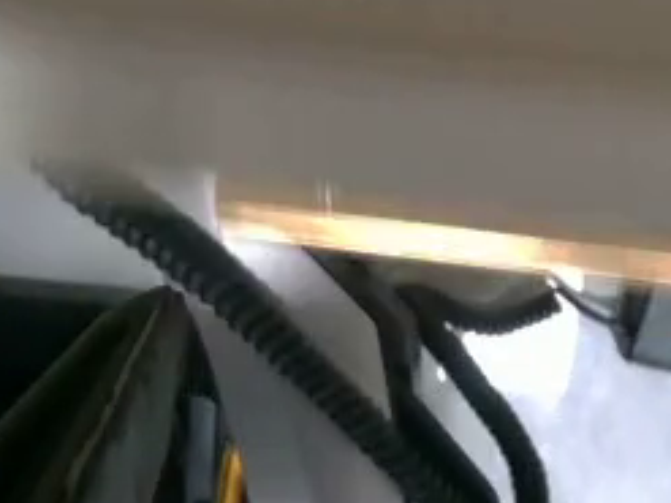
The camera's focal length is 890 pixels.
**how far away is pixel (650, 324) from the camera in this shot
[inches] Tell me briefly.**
26.8 in from the camera.

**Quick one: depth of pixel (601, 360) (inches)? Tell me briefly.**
Somewhere near 27.6 in.

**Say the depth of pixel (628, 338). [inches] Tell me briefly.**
The depth is 27.3 in.

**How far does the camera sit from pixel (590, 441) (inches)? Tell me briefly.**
Maybe 28.6 in.

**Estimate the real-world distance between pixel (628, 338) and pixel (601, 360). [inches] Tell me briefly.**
Somewhere around 1.1 in.

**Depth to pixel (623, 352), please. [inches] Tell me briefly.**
Looks like 27.5 in.

